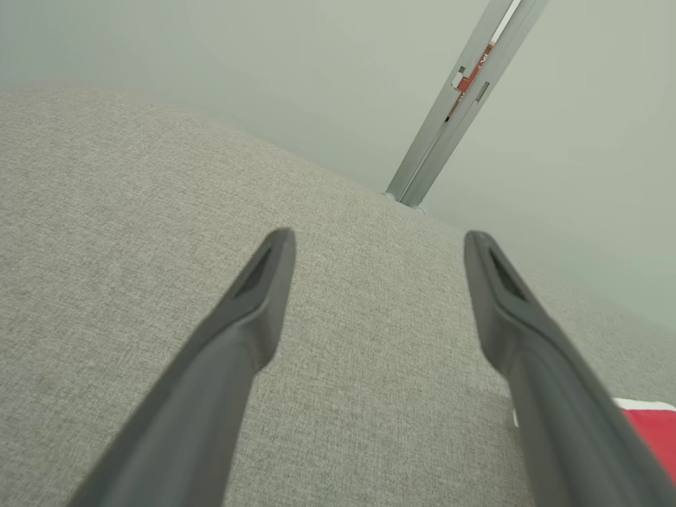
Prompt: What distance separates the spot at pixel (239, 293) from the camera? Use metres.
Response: 0.086

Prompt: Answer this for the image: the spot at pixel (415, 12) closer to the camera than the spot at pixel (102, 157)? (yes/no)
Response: No.

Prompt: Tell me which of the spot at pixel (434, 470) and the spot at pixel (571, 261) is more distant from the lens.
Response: spot at pixel (571, 261)

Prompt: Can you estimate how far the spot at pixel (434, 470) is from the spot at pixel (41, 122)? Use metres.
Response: 0.376

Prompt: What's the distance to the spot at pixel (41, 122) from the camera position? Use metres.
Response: 0.335

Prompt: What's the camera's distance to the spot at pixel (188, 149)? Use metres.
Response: 0.378

